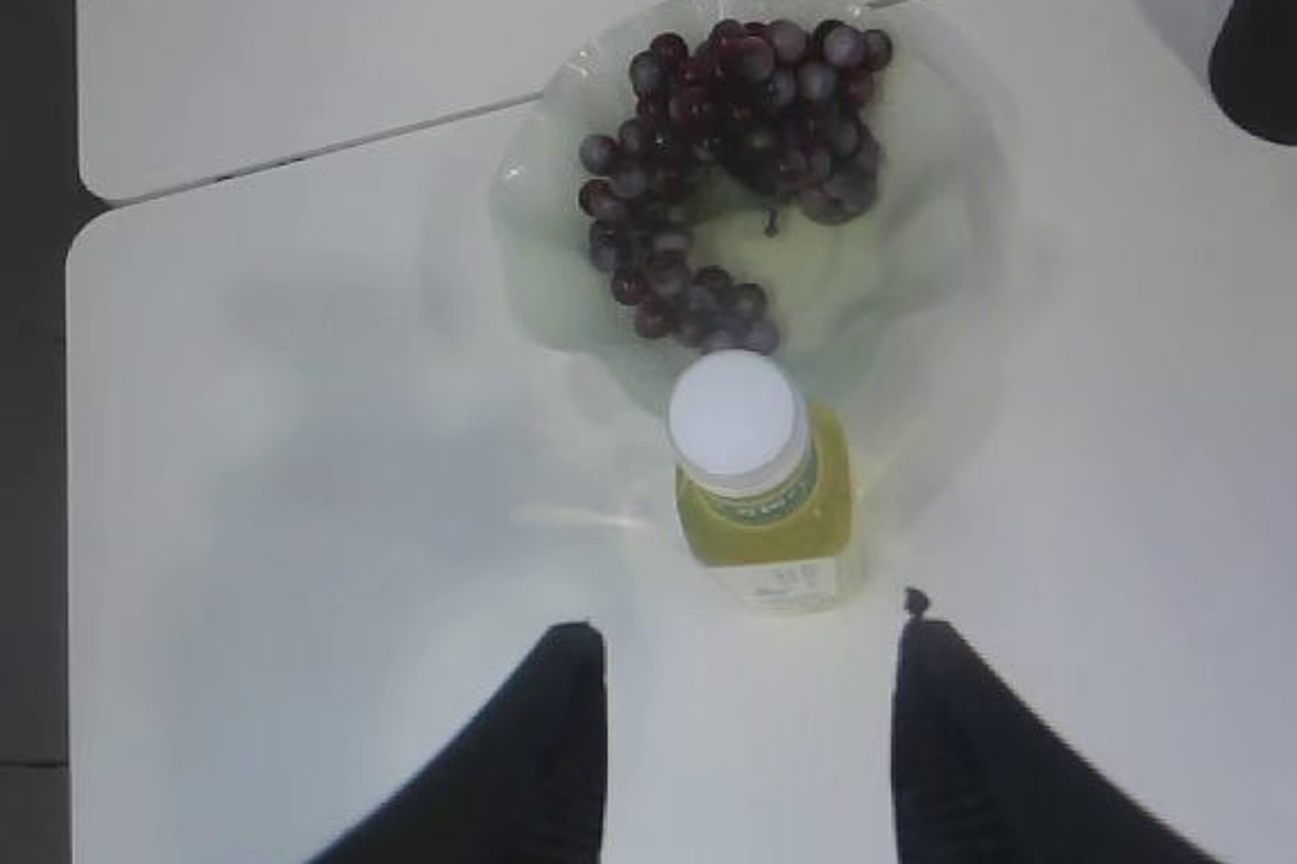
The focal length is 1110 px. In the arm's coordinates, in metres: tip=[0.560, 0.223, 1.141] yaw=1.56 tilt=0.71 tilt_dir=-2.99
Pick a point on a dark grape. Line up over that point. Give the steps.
Dark grape: pixel (844, 48)
Spot straight below the gripper: (853, 770)
Gap right in the picture ≈ 0.007 m
Gap up in the picture ≈ 0.306 m
Picture right, in the arm's axes = (cos(yaw), sin(yaw)) = (cos(1.56), sin(1.56)) = (0.011, 1.000)
Picture up, in the arm's axes = (-sin(yaw), cos(yaw)) = (-1.000, 0.011)
Move = gap right × picture right + gap up × picture up = 0.007 × (0.011, 1.000) + 0.306 × (-1.000, 0.011) = (-0.306, 0.010) m
New position = tip + move = (0.560, 0.223) + (-0.306, 0.010) = (0.254, 0.233) m
Length of the move = √((-0.306)² + 0.010²) = 0.306 m
Lined up already (within 0.02 m)? 0.306 ≥ 0.02, so no
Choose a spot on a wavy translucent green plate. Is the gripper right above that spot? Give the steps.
Wavy translucent green plate: pixel (844, 286)
Spot straight below the gripper: (853, 770)
Gap right in the picture ≈ 0.003 m
Gap up in the picture ≈ 0.224 m
Picture right, in the arm's axes = (cos(yaw), sin(yaw)) = (cos(1.56), sin(1.56)) = (0.011, 1.000)
Picture up, in the arm's axes = (-sin(yaw), cos(yaw)) = (-1.000, 0.011)
Move = gap right × picture right + gap up × picture up = 0.003 × (0.011, 1.000) + 0.224 × (-1.000, 0.011) = (-0.224, 0.005) m
New position = tip + move = (0.560, 0.223) + (-0.224, 0.005) = (0.336, 0.228) m
Length of the move = √((-0.224)² + 0.005²) = 0.224 m
Lined up (within 0.02 m)? 0.224 ≥ 0.02, so no
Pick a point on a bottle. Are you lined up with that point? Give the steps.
Bottle: pixel (763, 479)
Spot straight below the gripper: (853, 770)
Gap right in the picture ≈ -0.018 m
Gap up in the picture ≈ 0.076 m
Picture right, in the arm's axes = (cos(yaw), sin(yaw)) = (cos(1.56), sin(1.56)) = (0.011, 1.000)
Picture up, in the arm's axes = (-sin(yaw), cos(yaw)) = (-1.000, 0.011)
Move = gap right × picture right + gap up × picture up = -0.018 × (0.011, 1.000) + 0.076 × (-1.000, 0.011) = (-0.076, -0.017) m
New position = tip + move = (0.560, 0.223) + (-0.076, -0.017) = (0.484, 0.206) m
Length of the move = √((-0.076)² + (-0.017)²) = 0.078 m
Lined up (within 0.02 m)? 0.078 ≥ 0.02, so no
